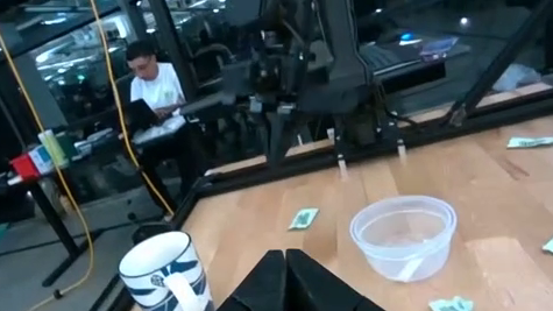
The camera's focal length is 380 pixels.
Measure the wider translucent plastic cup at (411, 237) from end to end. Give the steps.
Actual size ≈ 8.7 cm
Edges: (360, 246), (453, 231)
Size in pixels = √((453 − 360)² + (246 − 231)²) = 94 px
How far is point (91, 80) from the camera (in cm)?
347.7
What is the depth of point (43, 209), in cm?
288.4
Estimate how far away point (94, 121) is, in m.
2.382
